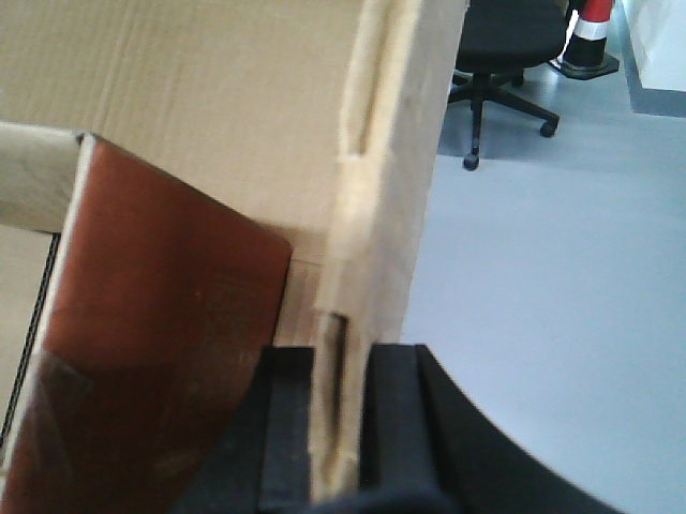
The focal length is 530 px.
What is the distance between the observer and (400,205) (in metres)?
0.136

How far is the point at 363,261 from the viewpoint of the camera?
0.100 meters

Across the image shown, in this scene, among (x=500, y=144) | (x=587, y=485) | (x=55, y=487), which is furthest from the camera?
(x=500, y=144)

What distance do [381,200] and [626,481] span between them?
120.1 cm

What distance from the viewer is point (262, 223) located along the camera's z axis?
293 millimetres

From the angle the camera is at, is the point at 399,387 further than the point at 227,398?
No

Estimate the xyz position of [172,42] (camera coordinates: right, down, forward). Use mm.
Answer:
(-99, -115, 311)

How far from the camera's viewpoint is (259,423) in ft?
0.285

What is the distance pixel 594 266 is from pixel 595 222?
0.440 feet

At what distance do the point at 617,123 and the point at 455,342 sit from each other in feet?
2.828

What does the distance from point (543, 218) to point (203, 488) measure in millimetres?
1398

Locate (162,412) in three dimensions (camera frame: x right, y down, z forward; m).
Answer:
(-0.068, 0.067, 0.204)

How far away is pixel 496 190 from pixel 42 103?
49.78 inches

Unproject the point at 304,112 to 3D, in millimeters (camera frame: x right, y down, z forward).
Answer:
(-21, -71, 299)

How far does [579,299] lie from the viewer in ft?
4.046

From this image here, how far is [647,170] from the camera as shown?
4.695 feet

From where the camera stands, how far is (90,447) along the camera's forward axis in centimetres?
16.3

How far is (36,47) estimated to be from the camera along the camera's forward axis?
0.316 meters

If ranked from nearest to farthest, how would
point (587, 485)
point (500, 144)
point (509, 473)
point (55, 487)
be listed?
1. point (509, 473)
2. point (55, 487)
3. point (587, 485)
4. point (500, 144)

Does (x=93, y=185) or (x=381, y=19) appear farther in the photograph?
(x=93, y=185)

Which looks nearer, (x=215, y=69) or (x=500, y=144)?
(x=215, y=69)

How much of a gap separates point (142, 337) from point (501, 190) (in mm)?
1348

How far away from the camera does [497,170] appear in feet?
4.819
